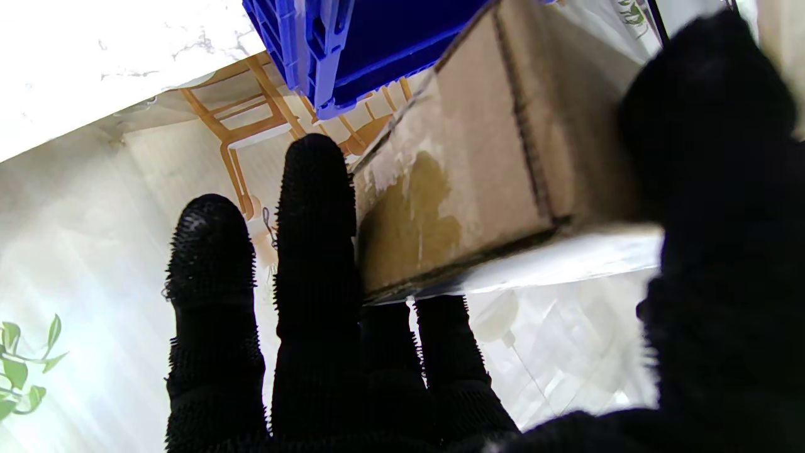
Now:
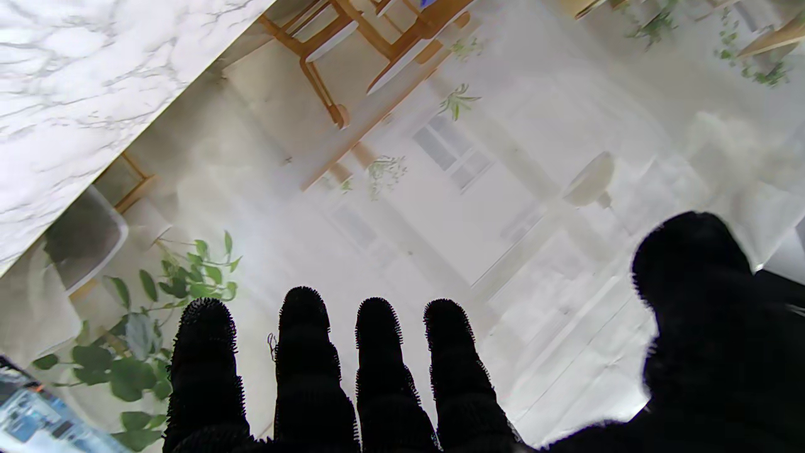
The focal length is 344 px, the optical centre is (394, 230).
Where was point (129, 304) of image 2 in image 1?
out of view
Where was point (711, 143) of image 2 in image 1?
[602, 296]
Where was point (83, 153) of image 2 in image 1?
out of view
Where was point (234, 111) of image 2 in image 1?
[122, 177]
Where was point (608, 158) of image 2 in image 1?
[513, 296]
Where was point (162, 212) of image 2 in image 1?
out of view
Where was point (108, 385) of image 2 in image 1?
out of view
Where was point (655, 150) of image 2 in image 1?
[554, 295]
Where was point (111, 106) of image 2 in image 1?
out of view
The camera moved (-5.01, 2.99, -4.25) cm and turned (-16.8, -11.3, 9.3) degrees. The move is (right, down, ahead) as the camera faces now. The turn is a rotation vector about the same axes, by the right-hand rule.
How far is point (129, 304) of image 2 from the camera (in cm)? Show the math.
Same point in image 1: out of view, so can't triangulate
Depth ≈ 59.0 cm
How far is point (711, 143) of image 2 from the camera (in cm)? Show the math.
Same point in image 1: (602, 296)
Lens distortion: small
Corrected for the turn = (602, 296) rotated by (16.8, 11.3, -9.3) degrees = (710, 150)
Parallax in y = 150 − 143 = 7 px, too small to triangulate
Depth ≈ 74.8 cm
